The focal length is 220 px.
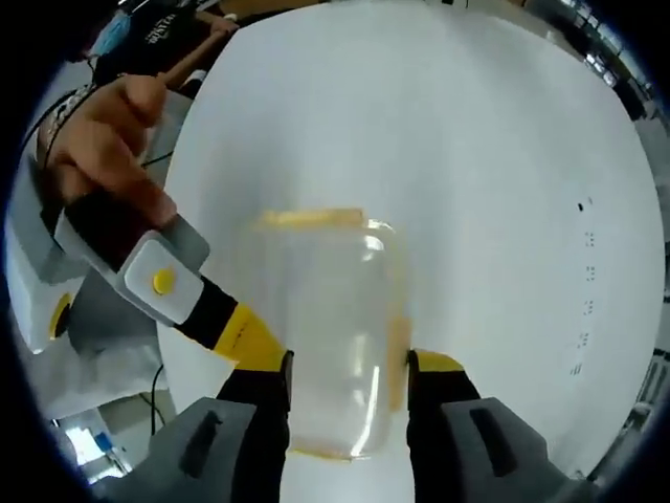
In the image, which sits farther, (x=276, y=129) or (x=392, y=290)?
(x=276, y=129)

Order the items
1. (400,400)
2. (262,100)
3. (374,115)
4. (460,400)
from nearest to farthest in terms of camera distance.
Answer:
(460,400)
(400,400)
(374,115)
(262,100)

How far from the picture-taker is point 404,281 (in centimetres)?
18.3

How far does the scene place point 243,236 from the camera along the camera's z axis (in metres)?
0.214

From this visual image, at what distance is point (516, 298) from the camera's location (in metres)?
0.161

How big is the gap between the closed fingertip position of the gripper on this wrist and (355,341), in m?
0.063

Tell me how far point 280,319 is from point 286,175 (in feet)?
0.467

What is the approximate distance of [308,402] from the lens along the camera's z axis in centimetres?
19.0

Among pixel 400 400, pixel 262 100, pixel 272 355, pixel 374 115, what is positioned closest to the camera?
pixel 272 355

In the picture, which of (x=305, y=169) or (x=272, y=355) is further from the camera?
(x=305, y=169)

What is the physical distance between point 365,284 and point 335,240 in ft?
0.154

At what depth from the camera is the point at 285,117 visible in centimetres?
21.7

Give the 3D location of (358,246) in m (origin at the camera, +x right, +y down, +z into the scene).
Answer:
(0.013, -0.007, 0.192)

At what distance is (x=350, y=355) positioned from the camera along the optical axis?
0.187m

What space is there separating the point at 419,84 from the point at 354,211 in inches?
7.06

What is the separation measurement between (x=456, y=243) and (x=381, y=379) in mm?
141

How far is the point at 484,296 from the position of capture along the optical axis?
0.169 metres

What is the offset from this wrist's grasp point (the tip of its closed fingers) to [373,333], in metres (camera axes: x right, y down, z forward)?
(0.015, 0.013, 0.057)

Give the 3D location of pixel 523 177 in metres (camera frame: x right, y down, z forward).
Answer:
(0.190, -0.082, 0.165)

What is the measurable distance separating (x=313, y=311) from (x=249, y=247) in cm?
9.1

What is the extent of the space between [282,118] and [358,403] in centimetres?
31.9

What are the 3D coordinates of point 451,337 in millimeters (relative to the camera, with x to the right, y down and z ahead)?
(97, 74, 172)

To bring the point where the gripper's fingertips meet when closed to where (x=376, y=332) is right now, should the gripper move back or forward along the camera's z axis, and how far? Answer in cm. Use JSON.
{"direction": "forward", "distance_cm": 5.7}

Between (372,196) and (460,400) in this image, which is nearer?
(460,400)

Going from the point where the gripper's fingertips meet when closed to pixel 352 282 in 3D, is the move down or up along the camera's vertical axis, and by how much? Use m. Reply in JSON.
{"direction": "up", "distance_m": 0.032}

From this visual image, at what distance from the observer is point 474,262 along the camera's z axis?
173mm

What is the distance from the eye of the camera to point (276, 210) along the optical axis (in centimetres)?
20.9
